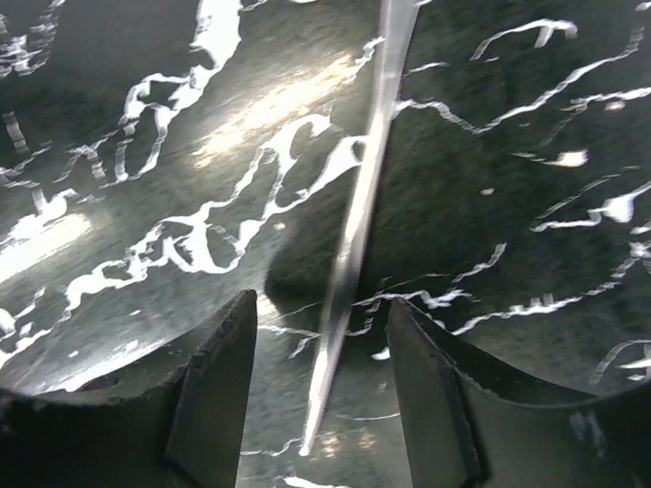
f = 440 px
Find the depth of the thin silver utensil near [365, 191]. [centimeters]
15 centimeters
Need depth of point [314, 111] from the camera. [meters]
0.15 meters
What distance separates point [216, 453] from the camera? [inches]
4 inches
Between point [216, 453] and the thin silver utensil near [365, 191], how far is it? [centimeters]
9 centimeters
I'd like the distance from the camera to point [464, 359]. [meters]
0.09 meters
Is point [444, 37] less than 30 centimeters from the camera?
yep
